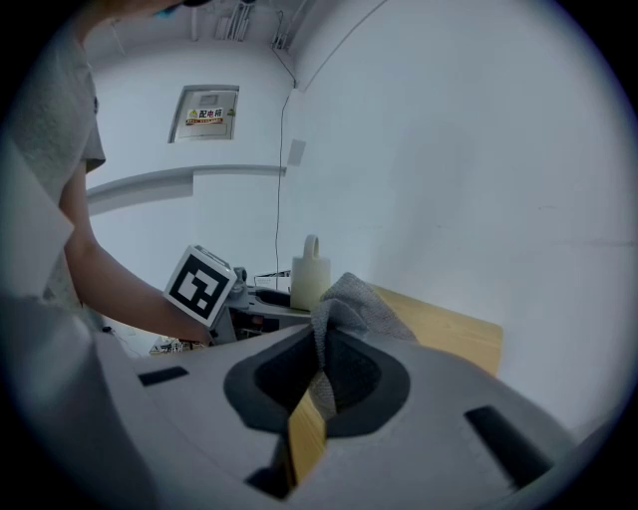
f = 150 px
Question: What's the as-the-crow-flies distance from the spot at pixel (241,143) to the grey cloth near (356,304)?
Answer: approx. 1.228m

Question: What's the as-the-crow-flies distance from the spot at pixel (358,180) to the spot at pixel (361,294)?
Answer: approx. 0.616m

Question: What's the as-the-crow-flies distance from the spot at pixel (300,171) to the spot at pixel (394,181)?
Answer: approx. 0.809m

Question: What's the as-the-crow-flies distance from the spot at pixel (247,308) to the spot at pixel (221,272)?
Answer: approx. 0.051m

Question: Is the grey cloth near (356,304) further away from the camera than the spot at pixel (247,308)?
Answer: no

Question: Give the depth of the spot at pixel (241,143) relative to the camera.
Answer: approx. 0.849m

Question: Please identify which of the spot at pixel (300,171) and the spot at pixel (221,272) is nearest the camera.
Answer: the spot at pixel (221,272)

Question: What distance is the spot at pixel (361,294) from the camera at?
Answer: approx. 0.105m

